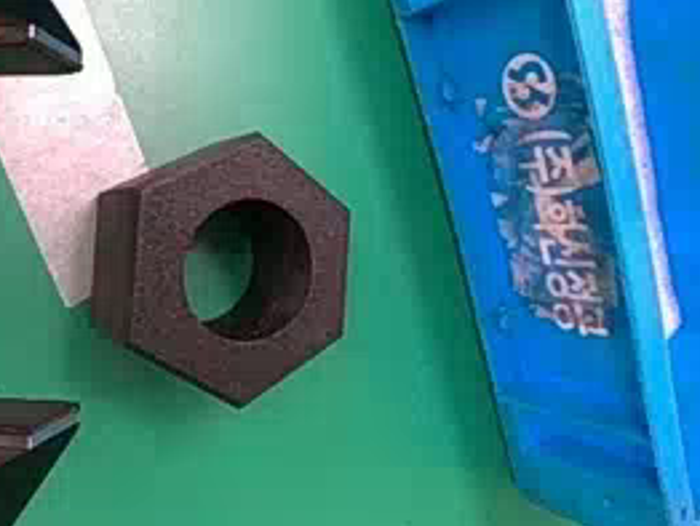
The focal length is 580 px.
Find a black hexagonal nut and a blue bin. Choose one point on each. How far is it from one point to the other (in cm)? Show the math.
Black hexagonal nut: at (239, 351), depth ≈ 20.1 cm
Blue bin: at (602, 36), depth ≈ 22.7 cm
Offset across the image ≈ 18.4 cm
Depth offset = 22.7 - 20.1 = 2.6 cm
Total distance = √(offset across the image² + depth offset²) = √(18.4² + 2.6²) = 18.6 cm
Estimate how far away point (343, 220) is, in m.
0.227
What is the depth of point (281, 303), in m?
0.230
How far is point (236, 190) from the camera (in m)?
0.198
